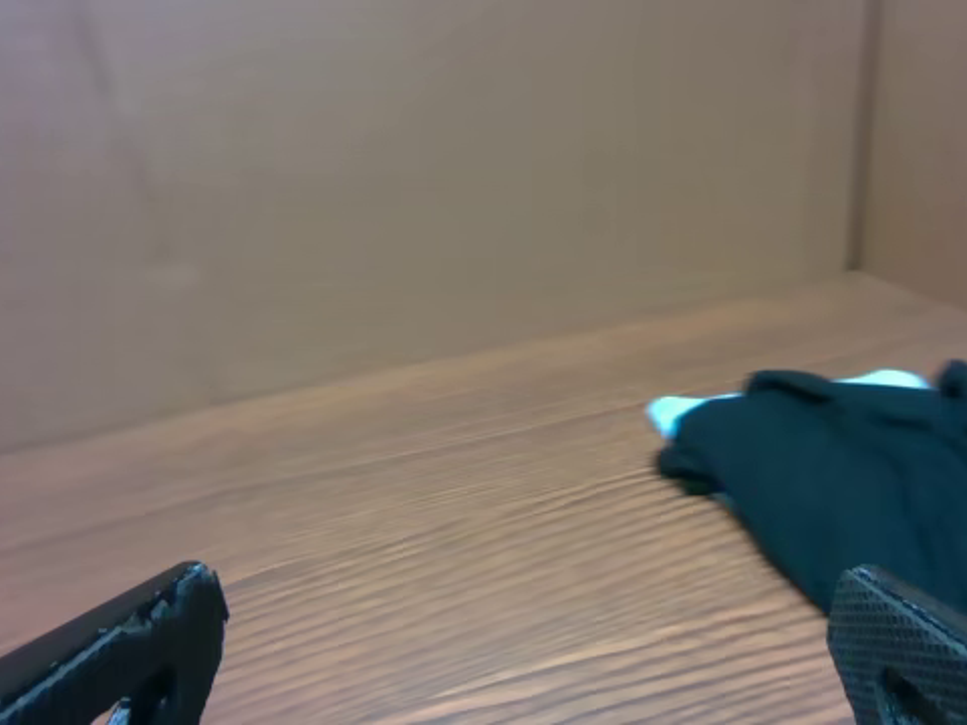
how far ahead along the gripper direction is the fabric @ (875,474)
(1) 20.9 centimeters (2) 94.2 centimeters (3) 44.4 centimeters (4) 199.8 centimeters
1
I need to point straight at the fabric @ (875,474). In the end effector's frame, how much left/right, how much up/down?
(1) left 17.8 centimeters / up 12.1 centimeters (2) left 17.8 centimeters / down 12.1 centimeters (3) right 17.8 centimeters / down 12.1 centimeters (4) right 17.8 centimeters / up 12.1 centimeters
3
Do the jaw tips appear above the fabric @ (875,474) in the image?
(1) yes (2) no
2
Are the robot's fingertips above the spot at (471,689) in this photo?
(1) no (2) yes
2
